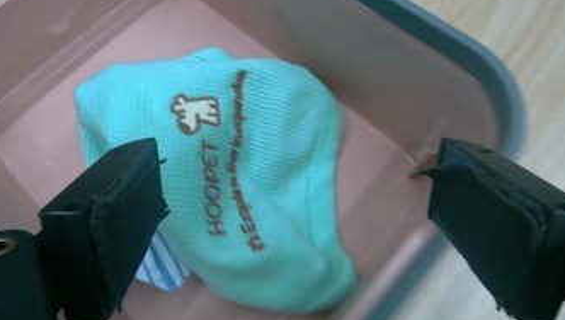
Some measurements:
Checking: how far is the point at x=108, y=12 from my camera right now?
Around 26.7 cm.
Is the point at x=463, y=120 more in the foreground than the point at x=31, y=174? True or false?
true
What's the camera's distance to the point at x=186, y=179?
Estimated at 16.5 cm.
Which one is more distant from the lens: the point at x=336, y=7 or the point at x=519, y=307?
The point at x=336, y=7 lies farther out.
